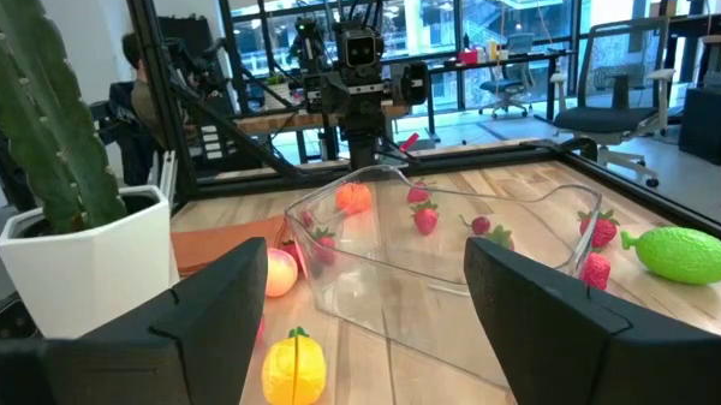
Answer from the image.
[request] Is a leftward move in the image the correct choice for getting from the green fruit at (681, 254) to the red strawberry at (425, 214)?
[reply] yes
[request] From the camera's view, which side of the red strawberry at (425, 214) faces away from the green fruit at (681, 254), left or right, so a sideways reach there won't hit the green fruit at (681, 254)?
[reply] left
